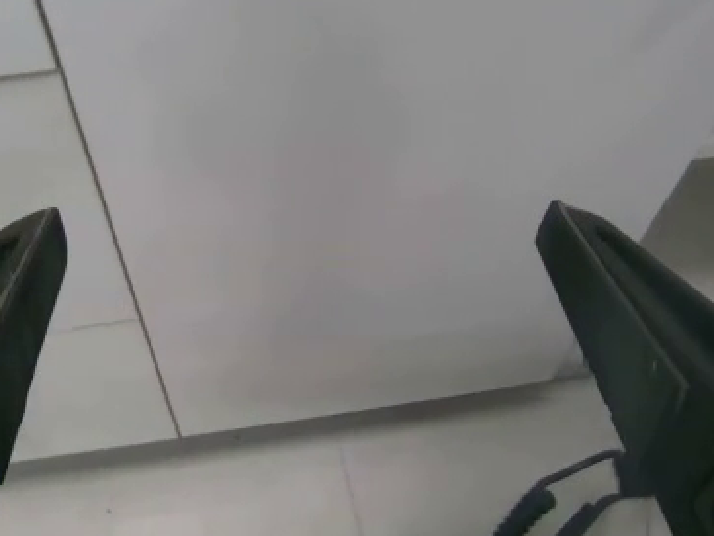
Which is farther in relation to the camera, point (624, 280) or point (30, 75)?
point (30, 75)

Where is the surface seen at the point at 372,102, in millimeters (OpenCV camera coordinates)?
(6, -82, 319)

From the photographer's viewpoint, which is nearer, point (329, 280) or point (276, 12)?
point (276, 12)

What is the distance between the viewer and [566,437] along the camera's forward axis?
0.729 meters

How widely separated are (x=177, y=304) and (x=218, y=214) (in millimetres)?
93

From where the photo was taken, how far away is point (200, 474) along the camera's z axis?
666 millimetres

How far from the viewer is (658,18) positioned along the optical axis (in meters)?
0.326

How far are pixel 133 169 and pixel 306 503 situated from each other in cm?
46.1

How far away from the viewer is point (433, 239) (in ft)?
1.406

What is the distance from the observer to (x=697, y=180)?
80.0 centimetres

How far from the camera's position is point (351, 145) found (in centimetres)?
34.0

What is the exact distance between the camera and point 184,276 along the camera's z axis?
0.396 metres

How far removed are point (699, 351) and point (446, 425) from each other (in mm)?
646

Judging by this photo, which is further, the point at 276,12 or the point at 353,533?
the point at 353,533

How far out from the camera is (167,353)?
1.530ft

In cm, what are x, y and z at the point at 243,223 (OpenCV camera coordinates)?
(-6.7, -2.6, 36.7)

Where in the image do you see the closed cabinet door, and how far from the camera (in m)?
(378,130), 0.336 m

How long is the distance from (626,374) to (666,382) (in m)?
0.010
